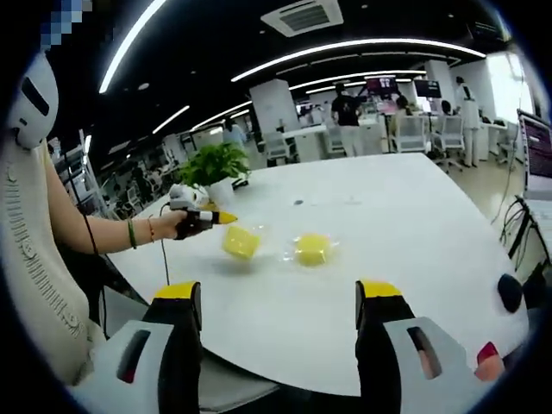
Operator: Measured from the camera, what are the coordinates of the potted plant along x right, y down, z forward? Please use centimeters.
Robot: -31.0, -18.6, 86.8
